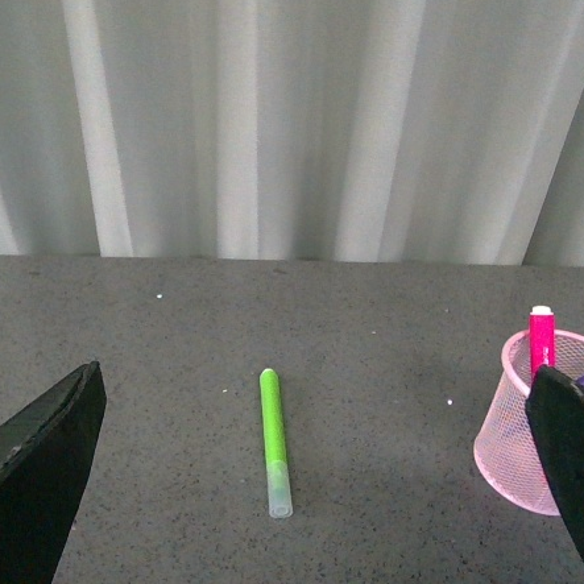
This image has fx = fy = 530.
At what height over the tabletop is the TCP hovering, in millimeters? 257 mm
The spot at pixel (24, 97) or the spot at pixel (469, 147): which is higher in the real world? the spot at pixel (24, 97)
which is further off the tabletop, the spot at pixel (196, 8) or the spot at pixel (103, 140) the spot at pixel (196, 8)
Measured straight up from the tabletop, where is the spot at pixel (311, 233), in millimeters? 20 mm
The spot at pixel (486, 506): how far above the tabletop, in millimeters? 0 mm
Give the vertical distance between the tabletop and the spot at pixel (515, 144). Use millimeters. 159 mm
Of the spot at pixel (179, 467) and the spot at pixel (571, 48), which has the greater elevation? the spot at pixel (571, 48)
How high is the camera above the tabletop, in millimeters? 328 mm
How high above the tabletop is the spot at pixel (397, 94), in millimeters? 210 mm
